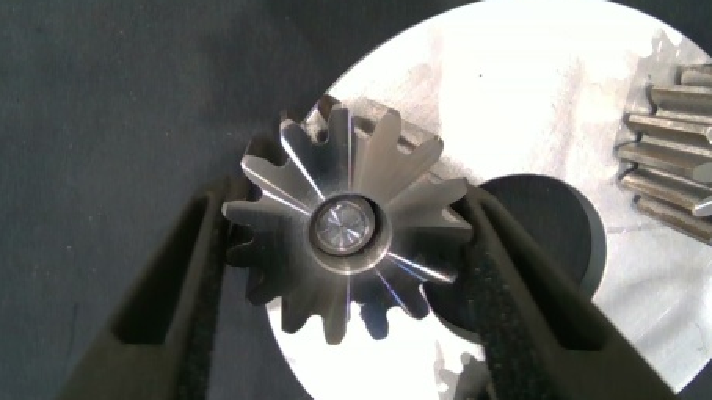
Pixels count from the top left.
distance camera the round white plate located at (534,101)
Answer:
It's roughly 5.3 in from the lens.
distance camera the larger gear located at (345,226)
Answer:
It's roughly 4.2 in from the lens.
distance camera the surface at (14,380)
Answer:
It's roughly 5.7 in from the lens.
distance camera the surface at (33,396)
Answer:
It's roughly 5.7 in from the lens.
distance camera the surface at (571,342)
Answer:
It's roughly 3.4 in from the lens.
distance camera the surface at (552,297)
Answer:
It's roughly 3.7 in from the lens.
